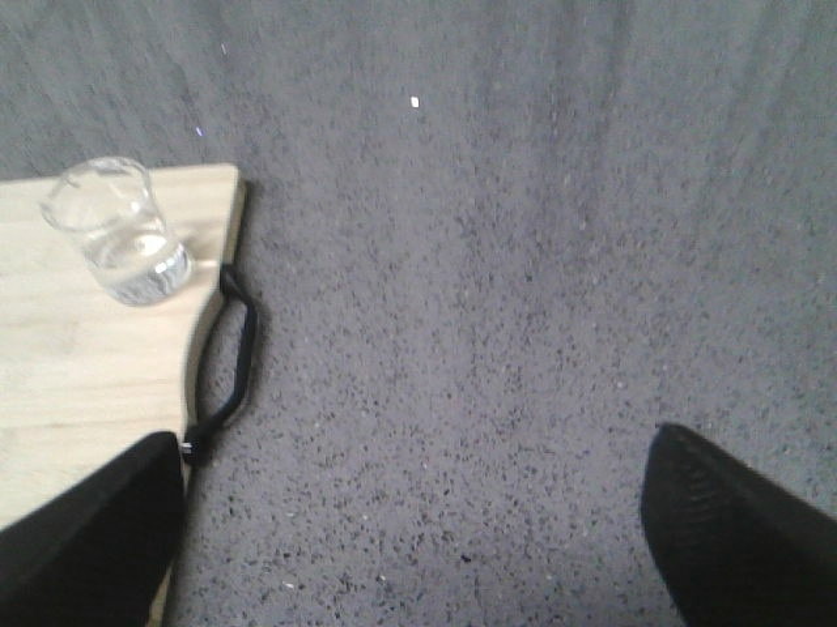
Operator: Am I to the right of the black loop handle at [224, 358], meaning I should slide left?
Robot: yes
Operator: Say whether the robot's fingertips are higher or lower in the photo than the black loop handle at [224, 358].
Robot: lower
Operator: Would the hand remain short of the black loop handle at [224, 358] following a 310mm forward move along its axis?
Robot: no
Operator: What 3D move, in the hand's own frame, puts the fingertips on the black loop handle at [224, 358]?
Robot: left: 99mm; down: 72mm; forward: 199mm
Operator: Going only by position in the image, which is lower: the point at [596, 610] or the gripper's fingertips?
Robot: the point at [596, 610]
